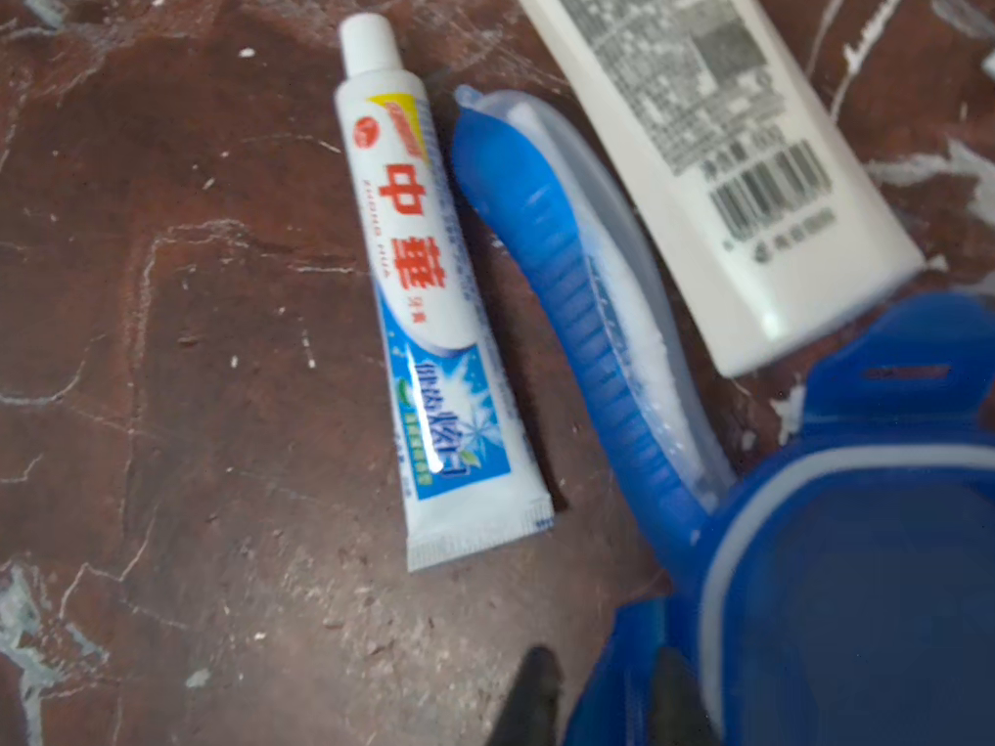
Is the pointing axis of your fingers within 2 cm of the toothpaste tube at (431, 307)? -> No
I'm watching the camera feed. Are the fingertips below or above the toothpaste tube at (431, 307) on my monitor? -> Below
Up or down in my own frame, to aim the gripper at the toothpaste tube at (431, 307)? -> Up
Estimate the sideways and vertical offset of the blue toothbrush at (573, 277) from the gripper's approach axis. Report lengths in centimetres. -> Left: 0.5 cm; up: 3.4 cm
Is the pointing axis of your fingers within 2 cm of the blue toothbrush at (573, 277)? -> No
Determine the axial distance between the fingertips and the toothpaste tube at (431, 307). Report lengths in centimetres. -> 5.2 cm
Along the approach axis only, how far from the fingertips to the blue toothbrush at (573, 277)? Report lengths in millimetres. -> 53 mm
